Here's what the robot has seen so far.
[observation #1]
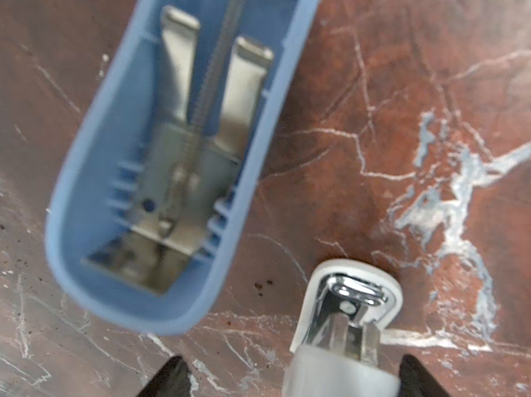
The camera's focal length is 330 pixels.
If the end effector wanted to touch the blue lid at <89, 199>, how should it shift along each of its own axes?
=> left 1.3 in, then up 2.4 in, then back 0.6 in
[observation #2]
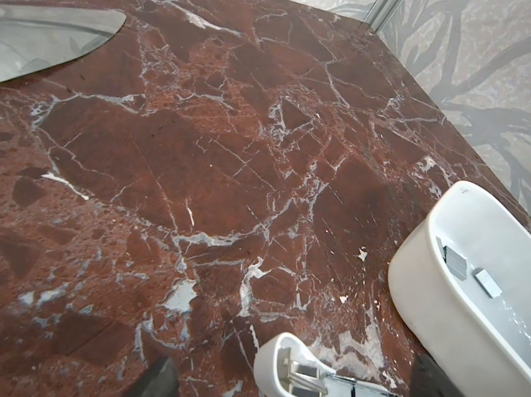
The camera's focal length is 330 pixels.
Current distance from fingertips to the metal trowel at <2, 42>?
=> 10.0 in
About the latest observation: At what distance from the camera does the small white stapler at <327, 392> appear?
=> 7.3 in
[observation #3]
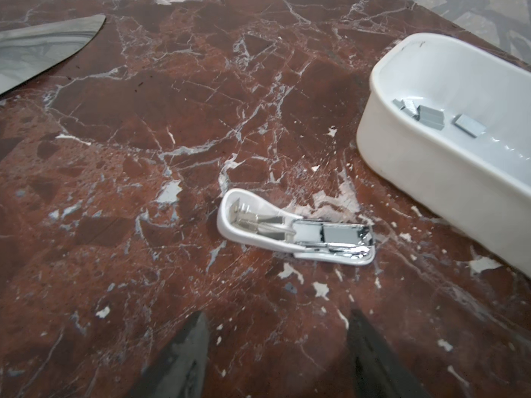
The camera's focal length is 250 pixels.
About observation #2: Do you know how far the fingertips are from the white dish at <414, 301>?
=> 7.0 in
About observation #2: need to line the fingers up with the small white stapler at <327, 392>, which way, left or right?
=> right
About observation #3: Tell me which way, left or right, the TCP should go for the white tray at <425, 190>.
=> right
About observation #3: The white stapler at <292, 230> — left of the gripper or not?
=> no
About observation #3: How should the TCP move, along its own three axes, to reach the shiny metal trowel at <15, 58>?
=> left 8.9 in, then up 3.1 in, then forward 7.2 in
